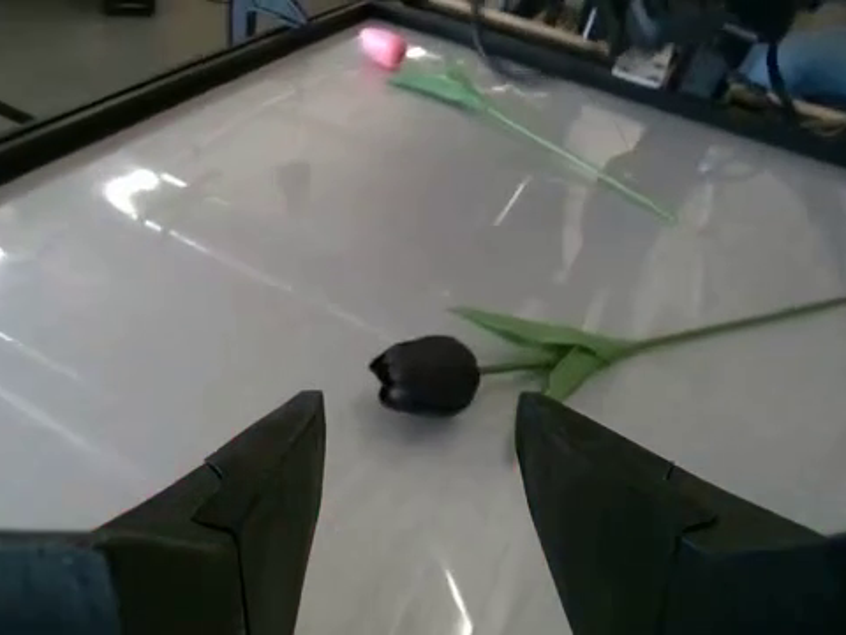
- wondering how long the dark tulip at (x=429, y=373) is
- Estimated 4.6cm.
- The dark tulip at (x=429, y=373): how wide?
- About 3.2cm, judging by the image.
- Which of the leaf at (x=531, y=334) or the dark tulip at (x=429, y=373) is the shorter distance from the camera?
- The dark tulip is closer.
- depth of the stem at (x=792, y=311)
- The stem at (x=792, y=311) sits about 35.8cm away.
